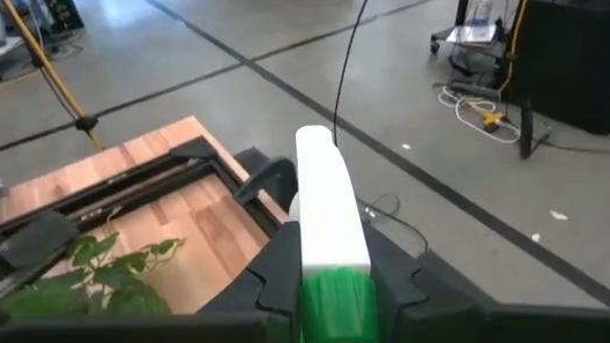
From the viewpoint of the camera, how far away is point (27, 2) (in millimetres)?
3452

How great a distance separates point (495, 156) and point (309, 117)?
0.999 meters

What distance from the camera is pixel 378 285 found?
2.92 inches

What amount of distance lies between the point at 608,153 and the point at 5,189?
2289 millimetres

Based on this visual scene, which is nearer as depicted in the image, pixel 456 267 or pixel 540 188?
pixel 456 267

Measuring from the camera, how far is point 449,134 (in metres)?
2.015

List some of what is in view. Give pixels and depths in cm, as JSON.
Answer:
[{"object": "green collar", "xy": [335, 304], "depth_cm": 7.2}]

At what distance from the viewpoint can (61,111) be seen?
2.477m

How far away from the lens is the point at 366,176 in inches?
71.01

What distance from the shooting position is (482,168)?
179.7 centimetres

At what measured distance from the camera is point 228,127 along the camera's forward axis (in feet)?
7.233

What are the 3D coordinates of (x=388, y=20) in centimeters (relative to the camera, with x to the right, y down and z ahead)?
(72.3, -131.5, 329.5)

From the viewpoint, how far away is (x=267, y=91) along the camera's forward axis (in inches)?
98.24

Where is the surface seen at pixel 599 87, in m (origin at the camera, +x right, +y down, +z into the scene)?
(1.394, -0.401, 1.843)

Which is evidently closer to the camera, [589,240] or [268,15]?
[589,240]

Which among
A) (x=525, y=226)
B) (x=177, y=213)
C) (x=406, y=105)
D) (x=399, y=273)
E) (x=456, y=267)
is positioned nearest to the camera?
(x=399, y=273)

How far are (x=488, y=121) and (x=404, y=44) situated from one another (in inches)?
44.46

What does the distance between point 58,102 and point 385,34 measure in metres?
2.534
